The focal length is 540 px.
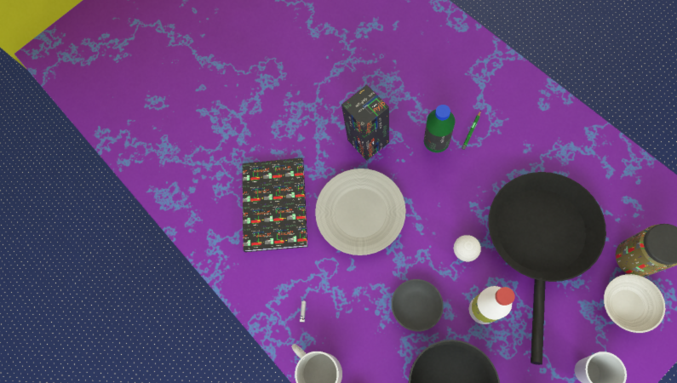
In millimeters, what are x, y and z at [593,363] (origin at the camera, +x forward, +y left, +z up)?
(1088, -513, -347)

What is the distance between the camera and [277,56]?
4.540 ft

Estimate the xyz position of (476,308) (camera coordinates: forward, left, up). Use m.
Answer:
(1.054, -0.270, -0.229)

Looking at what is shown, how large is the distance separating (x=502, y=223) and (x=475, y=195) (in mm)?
85

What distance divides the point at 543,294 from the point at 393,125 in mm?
504

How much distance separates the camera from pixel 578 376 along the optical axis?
3.493 ft

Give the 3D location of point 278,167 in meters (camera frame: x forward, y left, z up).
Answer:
(1.268, 0.141, 0.057)

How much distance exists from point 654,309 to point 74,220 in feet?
6.997

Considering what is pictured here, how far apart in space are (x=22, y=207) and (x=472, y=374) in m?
2.076

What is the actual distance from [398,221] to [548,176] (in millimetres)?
343

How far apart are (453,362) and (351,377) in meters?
0.214

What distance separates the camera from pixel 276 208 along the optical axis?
1.236 m

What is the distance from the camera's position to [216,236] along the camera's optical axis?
1.247 m

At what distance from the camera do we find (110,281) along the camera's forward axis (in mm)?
2184

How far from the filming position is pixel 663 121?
2.189 m

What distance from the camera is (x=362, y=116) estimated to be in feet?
3.622

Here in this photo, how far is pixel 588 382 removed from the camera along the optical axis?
1004 mm

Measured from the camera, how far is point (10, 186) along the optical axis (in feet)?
7.742

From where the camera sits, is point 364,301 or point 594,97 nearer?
point 364,301
